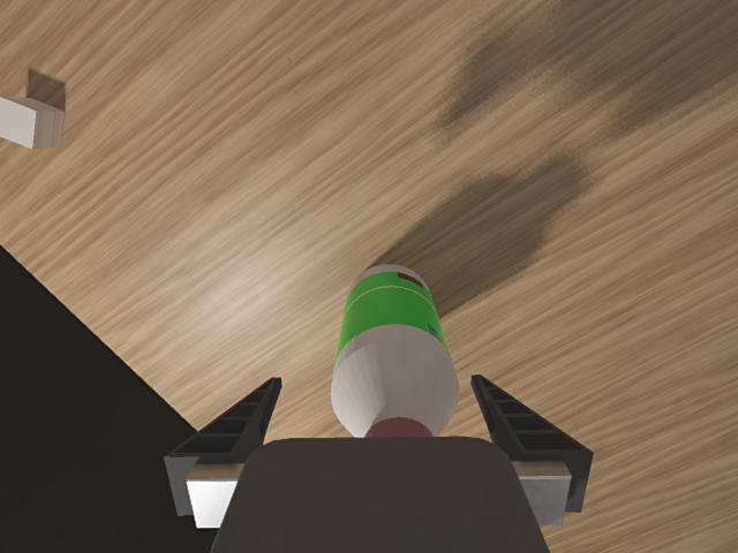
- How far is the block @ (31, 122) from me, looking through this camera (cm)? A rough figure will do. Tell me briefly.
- The block @ (31, 122) lies at roughly 23 centimeters from the camera.
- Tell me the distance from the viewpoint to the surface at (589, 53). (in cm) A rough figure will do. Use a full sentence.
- Seen from the camera, the surface at (589, 53) lies at a depth of 24 centimeters.
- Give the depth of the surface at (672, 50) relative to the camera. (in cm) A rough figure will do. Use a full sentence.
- The image puts the surface at (672, 50) at a depth of 24 centimeters.
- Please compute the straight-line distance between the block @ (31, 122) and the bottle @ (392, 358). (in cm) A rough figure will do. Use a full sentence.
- A string stretched from the block @ (31, 122) to the bottle @ (392, 358) would measure 24 centimeters.
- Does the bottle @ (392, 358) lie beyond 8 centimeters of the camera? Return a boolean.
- True
